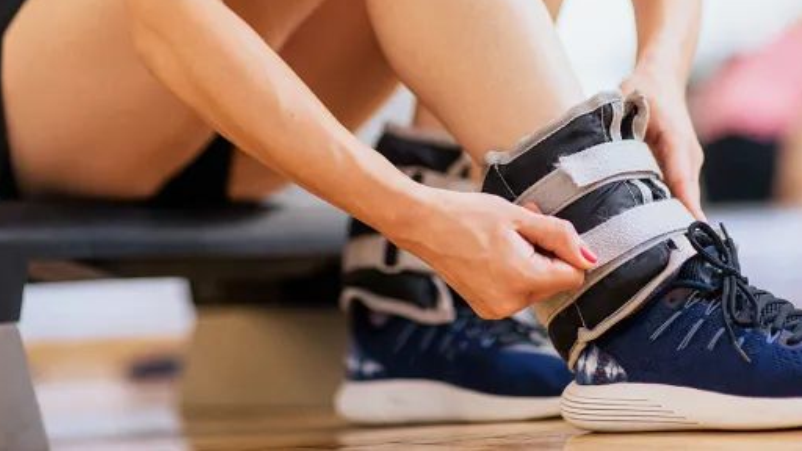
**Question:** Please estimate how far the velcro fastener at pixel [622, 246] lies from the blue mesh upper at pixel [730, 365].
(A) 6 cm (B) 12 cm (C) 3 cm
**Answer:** (B)

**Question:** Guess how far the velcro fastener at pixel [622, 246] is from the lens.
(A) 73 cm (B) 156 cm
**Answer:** (B)

